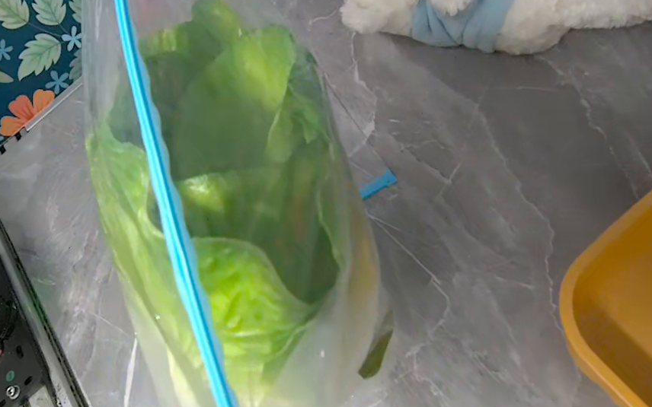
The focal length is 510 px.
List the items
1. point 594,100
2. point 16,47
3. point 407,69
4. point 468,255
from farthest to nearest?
point 16,47
point 407,69
point 594,100
point 468,255

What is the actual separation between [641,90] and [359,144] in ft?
0.836

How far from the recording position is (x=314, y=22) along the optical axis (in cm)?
66.8

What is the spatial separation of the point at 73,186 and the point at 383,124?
389 millimetres

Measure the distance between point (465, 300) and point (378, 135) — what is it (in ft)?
0.611

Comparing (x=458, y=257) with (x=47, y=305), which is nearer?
(x=458, y=257)

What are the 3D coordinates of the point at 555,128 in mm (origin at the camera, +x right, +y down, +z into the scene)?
(208, -63, 530)

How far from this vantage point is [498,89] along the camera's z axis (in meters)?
0.563

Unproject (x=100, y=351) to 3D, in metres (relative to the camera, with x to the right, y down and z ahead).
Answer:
(-0.239, 0.146, 0.501)

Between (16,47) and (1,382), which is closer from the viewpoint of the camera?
(1,382)

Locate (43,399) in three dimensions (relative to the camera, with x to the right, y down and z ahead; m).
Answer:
(-0.294, 0.192, 0.482)

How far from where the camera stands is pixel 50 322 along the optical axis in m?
0.527

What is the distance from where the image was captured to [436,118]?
1.843 ft

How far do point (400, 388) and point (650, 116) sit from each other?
0.320m

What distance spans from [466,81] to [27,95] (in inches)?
24.67

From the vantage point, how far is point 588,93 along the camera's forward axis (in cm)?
54.0

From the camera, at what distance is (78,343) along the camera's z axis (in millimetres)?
509

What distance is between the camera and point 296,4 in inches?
27.22

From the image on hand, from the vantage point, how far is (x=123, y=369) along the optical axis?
48.7cm

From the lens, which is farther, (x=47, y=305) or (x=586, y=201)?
(x=47, y=305)

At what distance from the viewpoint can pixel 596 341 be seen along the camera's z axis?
1.410 feet

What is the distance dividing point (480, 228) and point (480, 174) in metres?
0.054

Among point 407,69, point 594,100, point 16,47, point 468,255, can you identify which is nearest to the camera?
point 468,255
